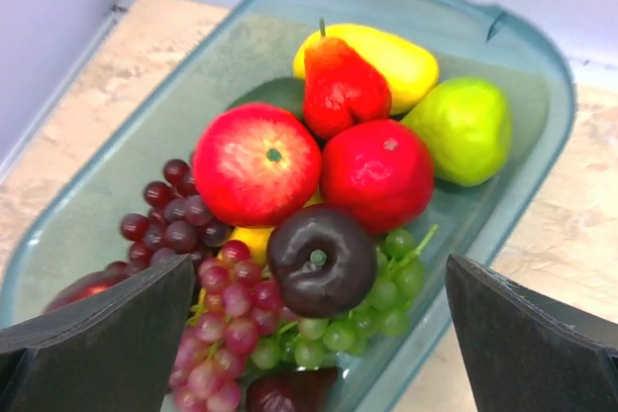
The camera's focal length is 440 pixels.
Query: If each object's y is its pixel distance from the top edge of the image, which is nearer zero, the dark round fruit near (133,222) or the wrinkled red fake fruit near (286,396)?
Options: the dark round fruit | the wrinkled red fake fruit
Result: the dark round fruit
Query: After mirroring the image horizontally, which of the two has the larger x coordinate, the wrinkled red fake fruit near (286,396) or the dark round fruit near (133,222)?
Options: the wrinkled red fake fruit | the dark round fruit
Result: the dark round fruit
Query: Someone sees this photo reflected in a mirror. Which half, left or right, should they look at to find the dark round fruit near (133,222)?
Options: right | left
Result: right
